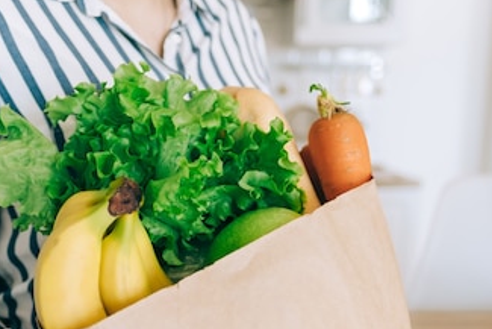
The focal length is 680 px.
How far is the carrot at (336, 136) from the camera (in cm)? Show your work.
Opposite edges: (311, 84), (354, 189)
Actual size ~ 9.3 cm
Apparent size = sqrt((354 - 311)**2 + (189 - 84)**2) = 113 px
Depth = focal length * actual size / apparent size = 680 * 9.3 / 113 = 56.0 cm
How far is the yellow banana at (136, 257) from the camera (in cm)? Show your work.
Opposite edges: (117, 219), (153, 293)
Actual size ~ 5.7 cm
Apparent size = sqrt((153 - 117)**2 + (293 - 219)**2) = 82 px
Depth = focal length * actual size / apparent size = 680 * 5.7 / 82 = 47.3 cm
